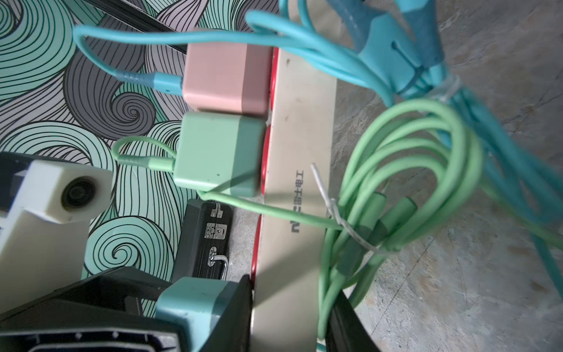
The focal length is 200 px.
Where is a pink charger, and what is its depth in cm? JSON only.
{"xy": [225, 84], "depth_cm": 8.8}
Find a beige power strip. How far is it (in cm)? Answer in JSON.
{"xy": [288, 264], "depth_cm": 7.8}
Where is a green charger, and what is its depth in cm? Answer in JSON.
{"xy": [215, 159], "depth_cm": 9.1}
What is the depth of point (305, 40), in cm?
7.2
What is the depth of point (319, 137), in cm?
8.3
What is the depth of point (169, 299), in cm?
10.0
